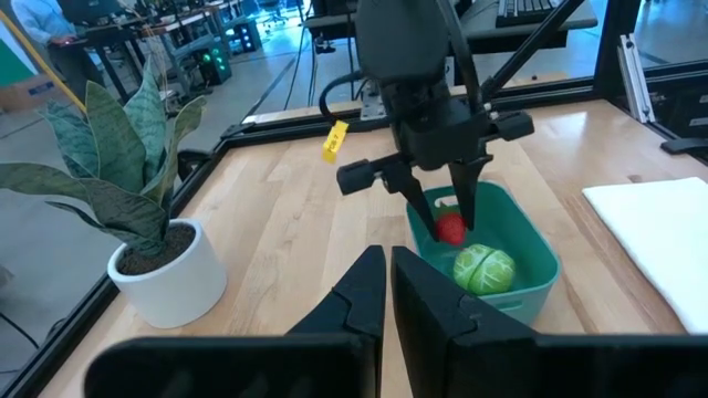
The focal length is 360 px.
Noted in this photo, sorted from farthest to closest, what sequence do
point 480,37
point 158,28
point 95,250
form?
point 158,28 → point 95,250 → point 480,37

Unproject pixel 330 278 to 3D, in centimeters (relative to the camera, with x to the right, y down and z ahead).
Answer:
(-2.9, 8.2, 39.2)

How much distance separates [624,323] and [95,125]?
1.473 ft

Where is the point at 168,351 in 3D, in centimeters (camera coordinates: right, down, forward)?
(-1.8, 1.5, 3.5)

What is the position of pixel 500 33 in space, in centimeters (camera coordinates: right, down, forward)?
(36.3, -42.8, 89.8)

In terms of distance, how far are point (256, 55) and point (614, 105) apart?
546.9cm

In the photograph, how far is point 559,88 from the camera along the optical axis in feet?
2.229

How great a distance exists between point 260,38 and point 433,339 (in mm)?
6037

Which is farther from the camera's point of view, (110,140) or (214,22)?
(214,22)

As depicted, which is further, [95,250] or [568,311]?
[95,250]

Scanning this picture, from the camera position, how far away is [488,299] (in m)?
0.267

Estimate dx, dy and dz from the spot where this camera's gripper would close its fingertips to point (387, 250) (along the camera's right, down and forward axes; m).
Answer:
(0.025, 0.036, 0.304)

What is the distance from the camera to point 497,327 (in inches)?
2.36

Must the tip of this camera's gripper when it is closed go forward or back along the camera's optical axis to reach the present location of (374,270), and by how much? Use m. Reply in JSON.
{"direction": "back", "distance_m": 0.023}

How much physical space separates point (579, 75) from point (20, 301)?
2.427 metres

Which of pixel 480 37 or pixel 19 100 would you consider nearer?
pixel 480 37

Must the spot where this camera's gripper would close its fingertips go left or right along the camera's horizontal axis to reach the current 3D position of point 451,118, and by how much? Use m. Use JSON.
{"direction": "right", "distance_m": 0.061}

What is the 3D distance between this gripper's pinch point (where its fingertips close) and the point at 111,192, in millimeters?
270

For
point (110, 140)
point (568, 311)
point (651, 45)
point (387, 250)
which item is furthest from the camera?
point (651, 45)

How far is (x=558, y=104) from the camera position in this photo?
651 millimetres

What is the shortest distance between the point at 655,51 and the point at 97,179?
13.216 ft

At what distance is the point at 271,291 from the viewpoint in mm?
390

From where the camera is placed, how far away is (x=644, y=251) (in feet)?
1.102

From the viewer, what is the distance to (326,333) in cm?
5.8

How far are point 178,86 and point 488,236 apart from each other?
4529mm

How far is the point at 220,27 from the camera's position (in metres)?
4.840

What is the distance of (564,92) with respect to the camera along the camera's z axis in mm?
651
